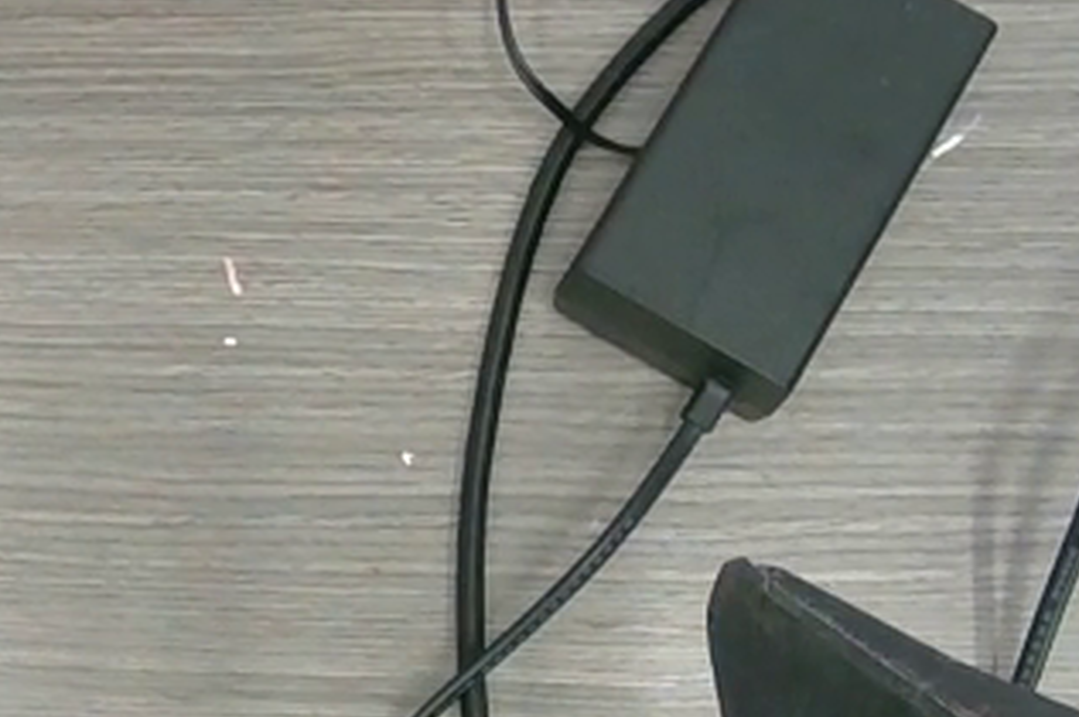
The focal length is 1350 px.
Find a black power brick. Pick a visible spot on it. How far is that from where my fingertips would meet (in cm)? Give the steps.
Where the fingertips would meet: pixel (324, 592), depth ≈ 14.9 cm
Black power brick: pixel (718, 264), depth ≈ 30.1 cm
Forward = object depth - fingertip depth = 30.1 - 14.9 = 15.2 cm
Right of the fingertips ≈ 8.5 cm
Down from the fingertips ≈ -5.5 cm
Total distance = √(forward² + right² + down²) = √(15.2² + 8.5² + (-5.5)²) = 18.3 cm
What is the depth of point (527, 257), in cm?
34.1
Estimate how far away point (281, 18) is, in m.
0.367
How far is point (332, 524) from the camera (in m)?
0.334
